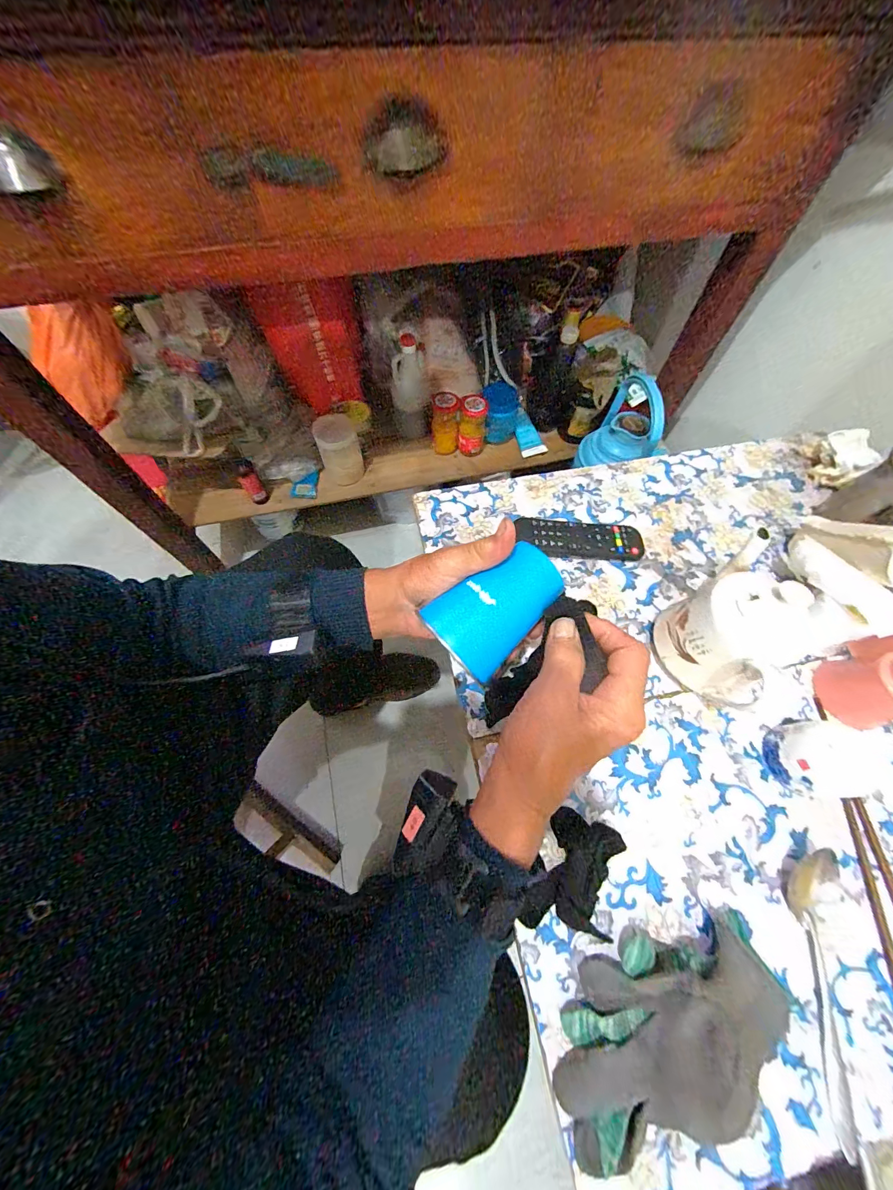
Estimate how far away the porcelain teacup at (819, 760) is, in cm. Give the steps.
Edges: (762, 744), (892, 770)
Actual size ≈ 11.5 cm
Apparent size = √((892 - 762)² + (770 - 744)²) = 133 px
Focal length ≈ 390 px
Distance from the camera = focal length × actual size / apparent size = 390 × 11.5 / 133 = 33.7 cm
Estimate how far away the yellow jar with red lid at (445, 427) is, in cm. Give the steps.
Edges: (446, 391), (444, 456)
Actual size ≈ 14.4 cm
Apparent size = √((446 - 444)² + (456 - 391)²) = 65 px
Distance from the camera = focal length × actual size / apparent size = 390 × 14.4 / 65 = 86.4 cm
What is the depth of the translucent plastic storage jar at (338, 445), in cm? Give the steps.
Edges: (328, 414), (352, 485)
Actual size ≈ 15.5 cm
Apparent size = √((352 - 328)² + (485 - 414)²) = 75 px
Distance from the camera = focal length × actual size / apparent size = 390 × 15.5 / 75 = 80.6 cm
